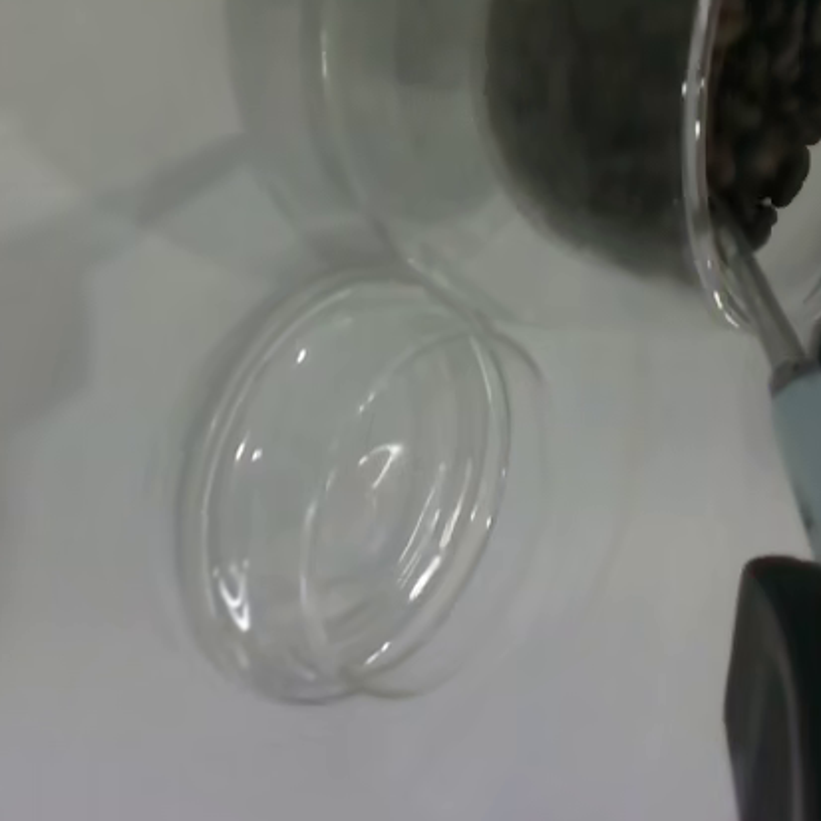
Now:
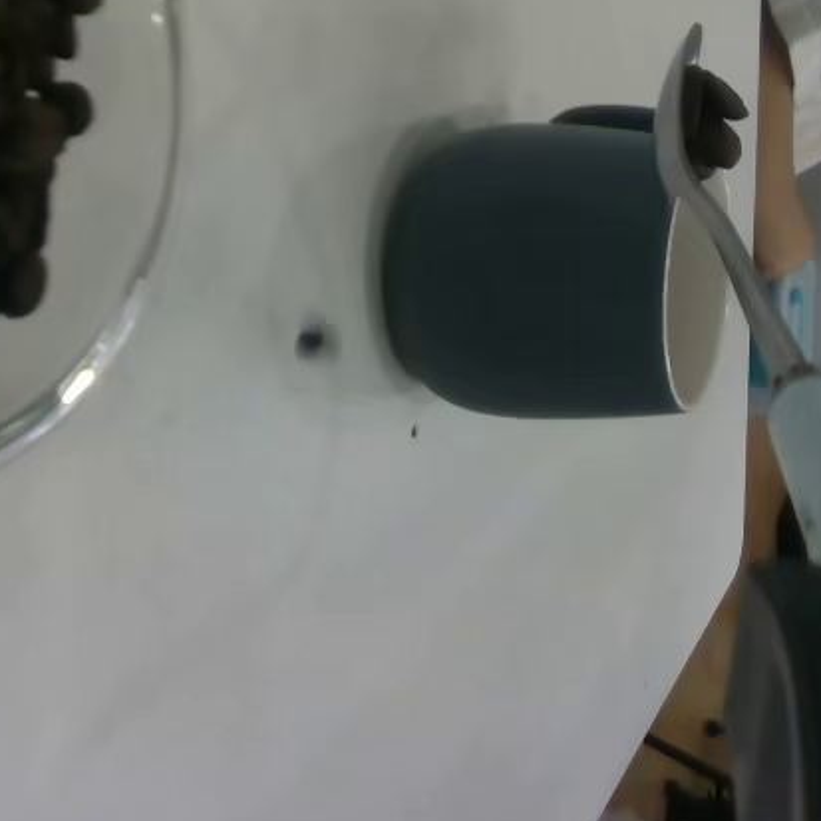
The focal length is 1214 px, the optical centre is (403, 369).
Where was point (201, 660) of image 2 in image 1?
[628, 623]
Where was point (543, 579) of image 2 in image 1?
out of view
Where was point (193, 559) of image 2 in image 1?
[644, 535]
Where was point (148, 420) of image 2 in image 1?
[646, 408]
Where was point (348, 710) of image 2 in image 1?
[703, 720]
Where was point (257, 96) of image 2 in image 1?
hidden
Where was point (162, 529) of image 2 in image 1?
[633, 500]
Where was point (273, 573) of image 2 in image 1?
[686, 572]
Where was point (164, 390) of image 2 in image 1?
[661, 387]
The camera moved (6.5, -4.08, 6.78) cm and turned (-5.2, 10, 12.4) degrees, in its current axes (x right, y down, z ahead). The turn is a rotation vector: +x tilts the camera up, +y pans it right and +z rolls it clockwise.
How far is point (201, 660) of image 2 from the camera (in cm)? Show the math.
Same point in image 1: (628, 623)
Lens distortion: small
With the camera's turn undone = (628, 623) rotated by (5.2, -10, -12.4) degrees = (449, 477)
Parallax in x = 449 − 201 = 248 px
Pixels from centre = 449 − 403 = 46 px
Depth = (focal length × move right − pixels from centre × move ahead) / parallax = (1214 × 6.5 − 46 × 6.78) / 248 = (7891 − 311.88) / 248 = 7579.12 / 248 = 30.6 cm
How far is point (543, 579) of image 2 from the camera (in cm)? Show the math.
Same point in image 1: out of view, so can't triangulate
Estimated depth ≈ 53.2 cm
